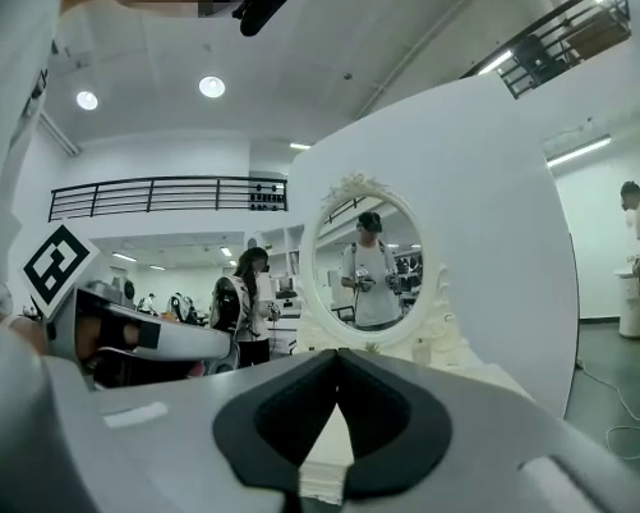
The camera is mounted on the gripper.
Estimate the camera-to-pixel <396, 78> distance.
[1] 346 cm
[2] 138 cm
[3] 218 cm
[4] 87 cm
1
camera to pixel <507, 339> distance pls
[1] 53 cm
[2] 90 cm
1
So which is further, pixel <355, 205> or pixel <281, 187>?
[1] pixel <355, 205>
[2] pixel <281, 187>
2
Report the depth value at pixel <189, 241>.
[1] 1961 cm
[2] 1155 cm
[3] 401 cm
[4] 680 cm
3
